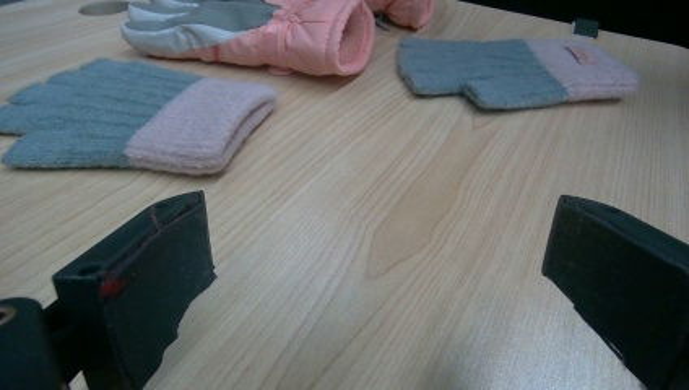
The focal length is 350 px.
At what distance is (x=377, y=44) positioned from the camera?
30.9 cm

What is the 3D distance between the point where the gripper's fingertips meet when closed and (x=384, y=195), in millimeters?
63

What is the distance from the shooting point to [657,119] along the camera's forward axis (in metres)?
0.232

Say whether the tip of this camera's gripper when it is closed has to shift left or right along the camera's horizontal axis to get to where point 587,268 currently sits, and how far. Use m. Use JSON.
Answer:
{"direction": "right", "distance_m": 0.043}

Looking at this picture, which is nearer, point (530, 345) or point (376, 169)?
point (530, 345)

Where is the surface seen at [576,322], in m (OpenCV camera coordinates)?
(0.086, 0.047, 0.131)

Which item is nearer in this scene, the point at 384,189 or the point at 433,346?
the point at 433,346

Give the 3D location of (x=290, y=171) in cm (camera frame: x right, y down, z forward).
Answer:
(-2.9, -1.3, 18.7)

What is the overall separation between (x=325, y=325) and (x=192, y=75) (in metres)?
0.194

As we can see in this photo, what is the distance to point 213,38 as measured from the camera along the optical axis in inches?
9.87

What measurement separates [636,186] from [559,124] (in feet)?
0.195

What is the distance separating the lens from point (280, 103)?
23.6 cm

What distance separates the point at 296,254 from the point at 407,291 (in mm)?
48

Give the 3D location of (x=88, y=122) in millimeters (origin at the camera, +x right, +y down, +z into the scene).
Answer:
(-146, -41, 199)

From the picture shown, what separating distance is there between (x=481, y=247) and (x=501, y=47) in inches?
7.96

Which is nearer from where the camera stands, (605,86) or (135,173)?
(135,173)

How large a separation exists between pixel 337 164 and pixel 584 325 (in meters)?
0.129

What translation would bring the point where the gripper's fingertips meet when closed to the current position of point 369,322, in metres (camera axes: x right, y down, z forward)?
(0.000, 0.039, 0.015)

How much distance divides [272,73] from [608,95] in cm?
23.7

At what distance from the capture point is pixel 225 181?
0.180 m

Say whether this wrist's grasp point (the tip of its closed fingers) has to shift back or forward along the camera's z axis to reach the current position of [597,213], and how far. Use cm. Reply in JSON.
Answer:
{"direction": "back", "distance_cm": 3.9}

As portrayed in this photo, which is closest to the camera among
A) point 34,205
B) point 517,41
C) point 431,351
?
point 431,351

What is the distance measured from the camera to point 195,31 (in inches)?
9.93

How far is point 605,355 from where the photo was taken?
4.82 inches

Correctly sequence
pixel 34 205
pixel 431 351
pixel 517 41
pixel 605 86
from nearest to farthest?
1. pixel 431 351
2. pixel 34 205
3. pixel 605 86
4. pixel 517 41

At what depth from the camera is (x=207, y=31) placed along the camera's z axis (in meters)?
0.250

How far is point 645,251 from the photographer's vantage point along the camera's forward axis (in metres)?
0.063
